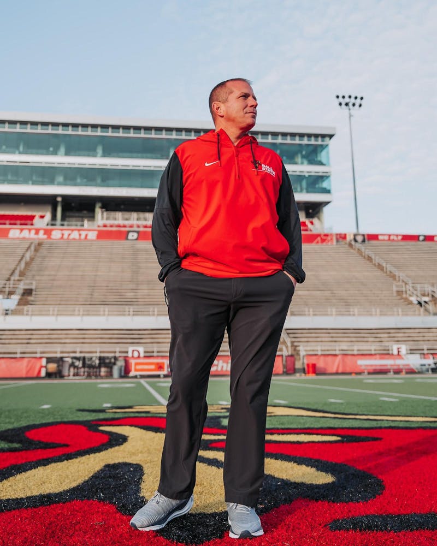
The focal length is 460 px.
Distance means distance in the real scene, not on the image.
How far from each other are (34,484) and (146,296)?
64.9 feet

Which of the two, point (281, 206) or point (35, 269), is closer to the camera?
point (281, 206)

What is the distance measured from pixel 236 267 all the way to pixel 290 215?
46 cm

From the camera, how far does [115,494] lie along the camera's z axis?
208 cm

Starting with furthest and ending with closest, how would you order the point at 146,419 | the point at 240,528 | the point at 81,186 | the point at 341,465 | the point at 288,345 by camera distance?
the point at 81,186
the point at 288,345
the point at 146,419
the point at 341,465
the point at 240,528

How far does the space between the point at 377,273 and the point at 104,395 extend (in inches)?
830

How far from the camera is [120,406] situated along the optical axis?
6.48 metres

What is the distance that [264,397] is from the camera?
1.90 m

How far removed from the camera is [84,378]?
572 inches

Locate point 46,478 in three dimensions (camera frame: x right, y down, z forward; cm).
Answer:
(-88, 105, 235)

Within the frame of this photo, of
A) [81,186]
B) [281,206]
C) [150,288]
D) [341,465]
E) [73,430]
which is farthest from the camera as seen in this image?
[81,186]

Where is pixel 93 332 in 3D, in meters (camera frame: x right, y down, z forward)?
(-5.08, 2.40, 18.62)

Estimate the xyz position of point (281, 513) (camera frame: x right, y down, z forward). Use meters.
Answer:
(0.25, 0.97, 1.86)

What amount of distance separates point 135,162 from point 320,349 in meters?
26.9

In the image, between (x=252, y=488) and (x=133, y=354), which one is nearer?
(x=252, y=488)

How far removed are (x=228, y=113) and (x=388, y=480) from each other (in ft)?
6.44

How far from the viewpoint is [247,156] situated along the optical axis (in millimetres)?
2053

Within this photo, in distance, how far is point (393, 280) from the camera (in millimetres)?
25281

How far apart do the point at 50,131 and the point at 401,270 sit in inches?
1191

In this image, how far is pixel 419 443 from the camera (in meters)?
3.30

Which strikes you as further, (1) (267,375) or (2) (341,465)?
(2) (341,465)

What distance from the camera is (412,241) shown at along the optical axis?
3234 centimetres

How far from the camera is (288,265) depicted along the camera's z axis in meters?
2.01
